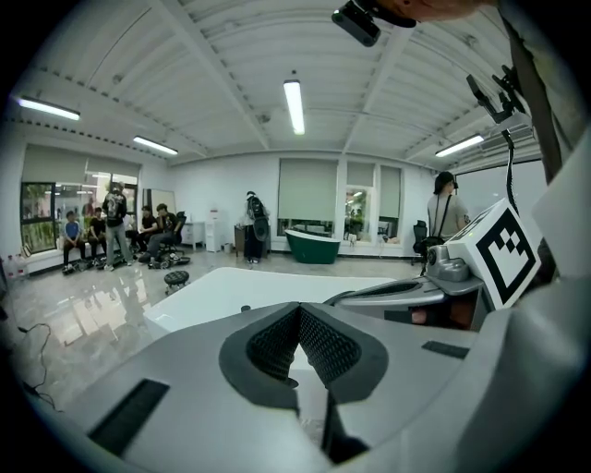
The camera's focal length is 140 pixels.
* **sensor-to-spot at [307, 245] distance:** 2.9 metres
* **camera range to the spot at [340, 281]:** 1.0 metres
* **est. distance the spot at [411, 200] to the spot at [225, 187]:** 5.2 metres
